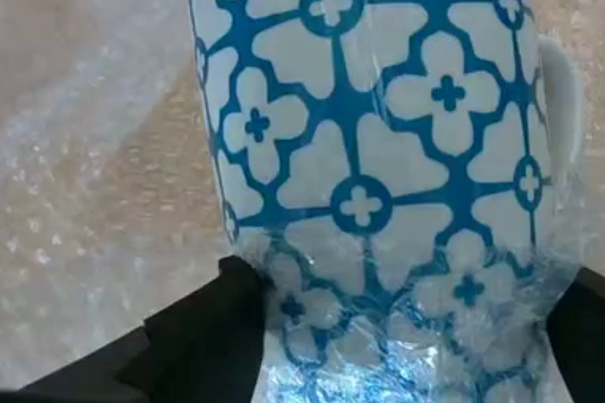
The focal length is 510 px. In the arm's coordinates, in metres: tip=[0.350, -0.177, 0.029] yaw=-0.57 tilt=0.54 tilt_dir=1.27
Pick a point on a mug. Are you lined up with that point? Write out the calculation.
Mug: at (395, 146)
Going straight down, the gripper lands at: (406, 281)
Offset right in the picture ≈ 0.000 m
Offset up in the picture ≈ 0.024 m
Picture right, in the arm's axes = (cos(yaw), sin(yaw)) = (cos(-0.57), sin(-0.57)) = (0.842, -0.540)
Picture up, in the arm's axes = (-sin(yaw), cos(yaw)) = (0.540, 0.842)
Move = offset right × picture right + offset up × picture up = 0.000 × (0.842, -0.540) + 0.024 × (0.540, 0.842) = (0.013, 0.020) m
Goal = tip + move = (0.350, -0.177) + (0.013, 0.020) = (0.363, -0.157) m
Length of the move = √(0.013² + 0.020²) = 0.024 m
Lined up (within 0.02 m)? 0.024 ≥ 0.02, so no
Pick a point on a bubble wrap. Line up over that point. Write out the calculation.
Bubble wrap: at (35, 219)
Going straight down, the gripper lands at: (406, 281)
Offset right in the picture ≈ -0.115 m
Offset up in the picture ≈ 0.019 m
Picture right, in the arm's axes = (cos(yaw), sin(yaw)) = (cos(-0.57), sin(-0.57)) = (0.842, -0.540)
Picture up, in the arm's axes = (-sin(yaw), cos(yaw)) = (0.540, 0.842)
Move = offset right × picture right + offset up × picture up = -0.115 × (0.842, -0.540) + 0.019 × (0.540, 0.842) = (-0.087, 0.078) m
Goal = tip + move = (0.350, -0.177) + (-0.087, 0.078) = (0.263, -0.099) m
Length of the move = √((-0.087)² + 0.078²) = 0.117 m
Lined up to begin with (within 0.02 m)? 0.117 ≥ 0.02, so no
